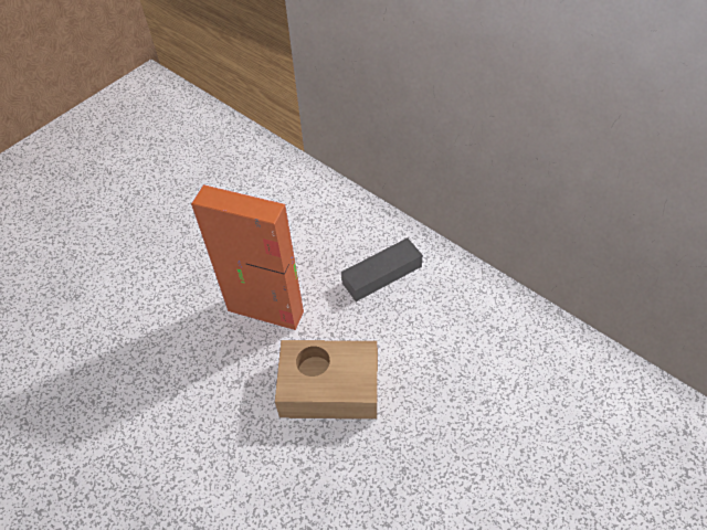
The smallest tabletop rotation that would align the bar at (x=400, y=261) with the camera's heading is 61°.
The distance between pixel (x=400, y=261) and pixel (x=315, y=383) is 6.8 in.
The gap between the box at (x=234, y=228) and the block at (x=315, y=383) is 1.2 in.
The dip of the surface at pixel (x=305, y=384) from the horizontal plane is 0°.
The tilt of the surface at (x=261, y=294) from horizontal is 90°.
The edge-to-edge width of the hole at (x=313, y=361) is 1.3 in.
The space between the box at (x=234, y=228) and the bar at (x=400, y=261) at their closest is 2.1 in.
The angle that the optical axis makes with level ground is 54°.
